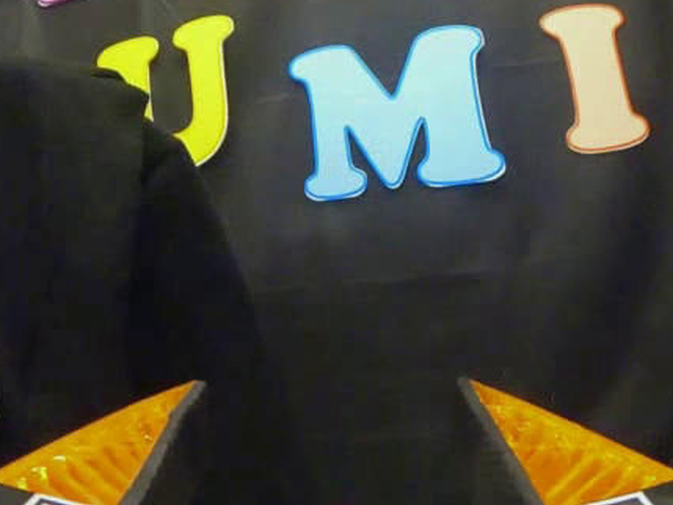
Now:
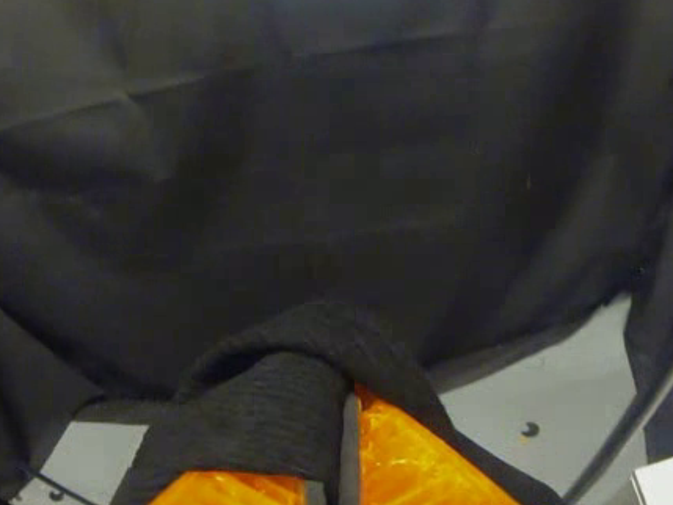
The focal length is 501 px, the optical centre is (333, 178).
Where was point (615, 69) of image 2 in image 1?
[648, 288]
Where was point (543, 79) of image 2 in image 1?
[577, 304]
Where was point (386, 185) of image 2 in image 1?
[419, 403]
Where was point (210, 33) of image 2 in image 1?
[263, 256]
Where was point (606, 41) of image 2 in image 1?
[640, 262]
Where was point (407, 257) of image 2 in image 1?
[433, 465]
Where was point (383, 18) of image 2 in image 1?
[427, 252]
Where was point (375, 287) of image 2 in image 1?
[400, 488]
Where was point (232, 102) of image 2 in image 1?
[279, 321]
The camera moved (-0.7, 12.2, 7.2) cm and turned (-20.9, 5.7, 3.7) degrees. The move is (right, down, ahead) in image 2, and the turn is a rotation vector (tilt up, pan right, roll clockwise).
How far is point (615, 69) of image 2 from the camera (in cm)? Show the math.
Match in image 1: (648, 288)
Lens distortion: too large to triangulate
Estimated depth ~ 82.6 cm
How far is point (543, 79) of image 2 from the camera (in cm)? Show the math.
Match in image 1: (577, 304)
Lens distortion: too large to triangulate
Estimated depth ~ 83.1 cm
